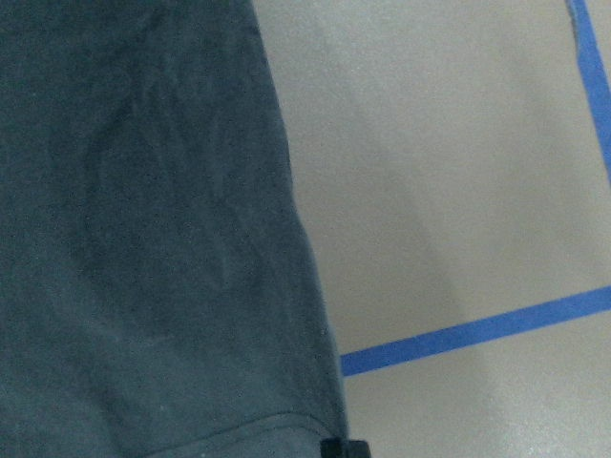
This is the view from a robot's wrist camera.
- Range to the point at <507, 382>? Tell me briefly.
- 7.5 inches from the camera.
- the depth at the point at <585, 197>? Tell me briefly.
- Maybe 7.4 inches.
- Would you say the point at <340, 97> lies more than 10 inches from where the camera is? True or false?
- False
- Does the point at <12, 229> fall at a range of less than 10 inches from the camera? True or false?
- True
